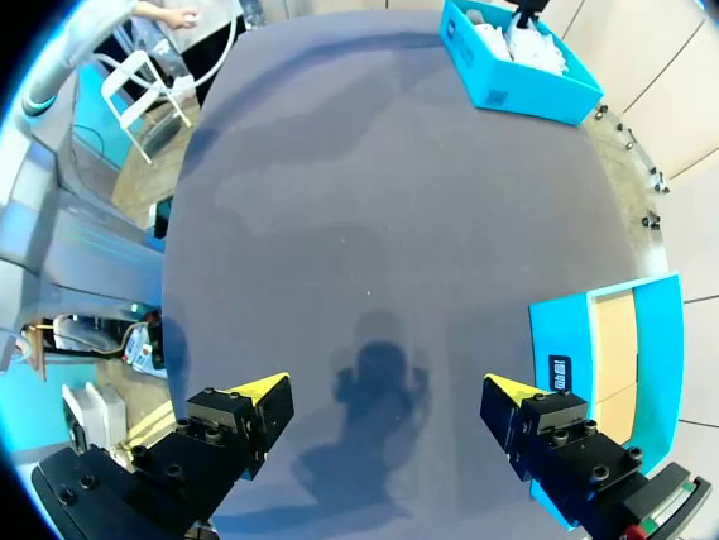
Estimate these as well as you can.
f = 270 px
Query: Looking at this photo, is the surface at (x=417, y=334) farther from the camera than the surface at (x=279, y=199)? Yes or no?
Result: No.
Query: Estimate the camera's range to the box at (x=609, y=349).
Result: Maybe 31.5 centimeters.
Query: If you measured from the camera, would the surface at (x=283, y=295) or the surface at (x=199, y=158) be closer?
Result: Closer: the surface at (x=283, y=295)
